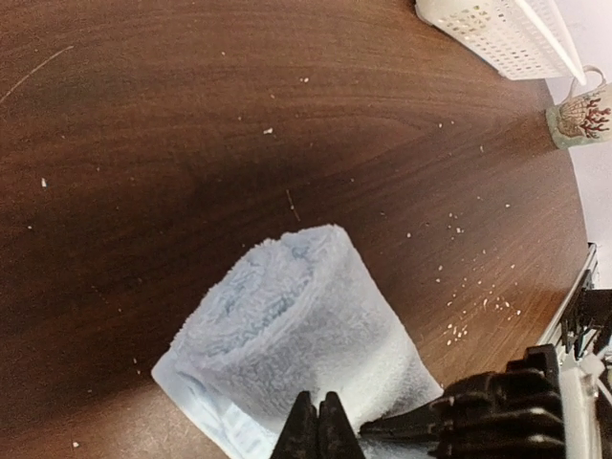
1. Which would the camera see as farther away: the spot at x=589, y=200 or the spot at x=111, y=165?
the spot at x=589, y=200
2. How far into the scene is the spot at x=413, y=16, counting from the camera? Roughly is fine.
26 cm
3. At what distance from the camera does the spot at x=114, y=175 appear? Roughly is fine.
13 cm
4. So how much further back is the spot at x=444, y=307 than the spot at x=112, y=30, then? Roughly is fine.
10 cm
5. what is distance of the spot at x=99, y=51 to the camera
Roughly is fine.
13 cm
6. Measure the straight-line distance from the spot at x=99, y=51 to the spot at x=413, y=16. Roughly is fine.
28 cm
